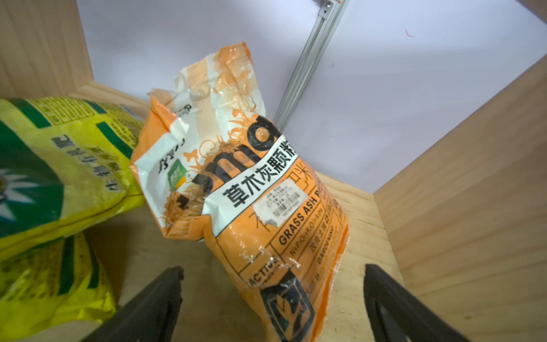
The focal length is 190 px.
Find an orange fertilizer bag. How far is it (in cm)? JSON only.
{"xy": [232, 190], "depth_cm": 12.0}
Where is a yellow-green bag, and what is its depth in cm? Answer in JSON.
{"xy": [69, 183], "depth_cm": 8.6}
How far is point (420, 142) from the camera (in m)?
0.281
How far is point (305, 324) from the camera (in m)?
0.108
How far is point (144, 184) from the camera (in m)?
0.097
